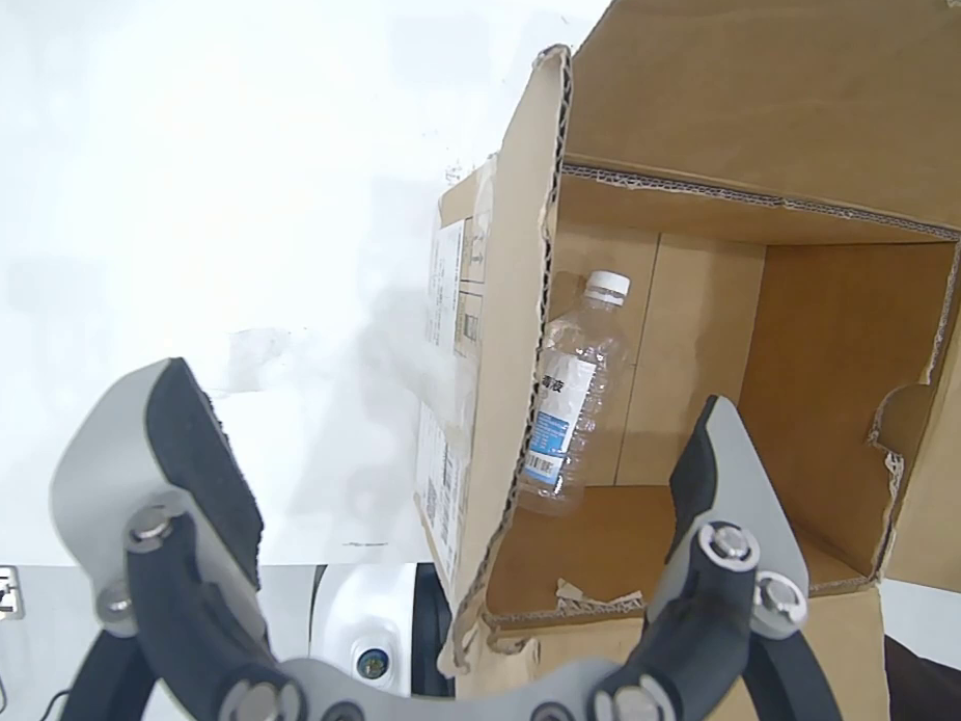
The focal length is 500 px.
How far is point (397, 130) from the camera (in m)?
0.345
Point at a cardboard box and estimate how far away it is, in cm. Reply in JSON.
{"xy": [787, 130], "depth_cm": 18.0}
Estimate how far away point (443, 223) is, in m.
0.339
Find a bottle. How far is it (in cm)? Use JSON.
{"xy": [583, 347], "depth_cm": 35.1}
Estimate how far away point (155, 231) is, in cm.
32.5
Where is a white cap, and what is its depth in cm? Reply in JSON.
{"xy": [607, 286], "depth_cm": 35.3}
